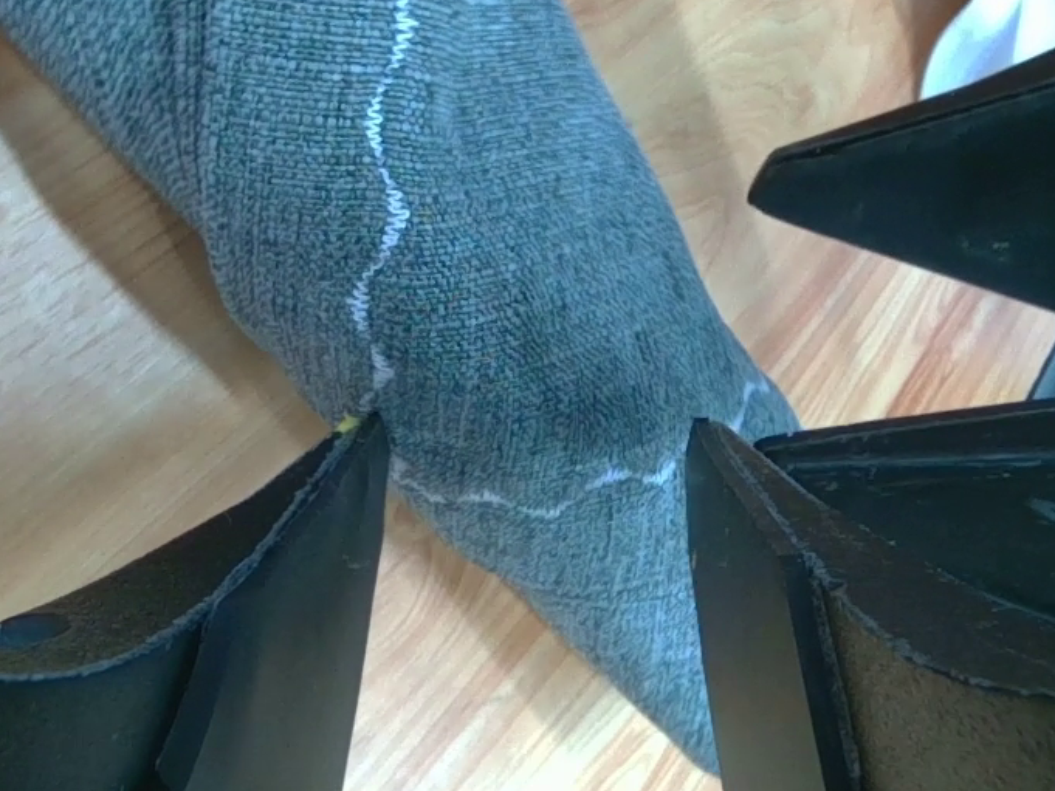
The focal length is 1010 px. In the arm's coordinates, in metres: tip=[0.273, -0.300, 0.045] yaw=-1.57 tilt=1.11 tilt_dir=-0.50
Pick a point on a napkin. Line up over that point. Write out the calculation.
Napkin: at (465, 220)
Spot straight below the gripper: (535, 451)
Offset right in the image ≈ -0.018 m
Offset up in the image ≈ 0.032 m
Image right, in the arm's axes = (cos(yaw), sin(yaw)) = (cos(-1.57), sin(-1.57)) = (0.001, -1.000)
Image up, in the arm's axes = (-sin(yaw), cos(yaw)) = (1.000, 0.001)
Move = offset right · image right + offset up · image up = -0.018 · (0.001, -1.000) + 0.032 · (1.000, 0.001) = (0.032, 0.018) m
Goal = tip + move = (0.273, -0.300) + (0.032, 0.018) = (0.305, -0.282) m
Length of the move = √(0.032² + 0.018²) = 0.037 m
Lined up to begin with (within 0.02 m)? 0.037 ≥ 0.02, so no
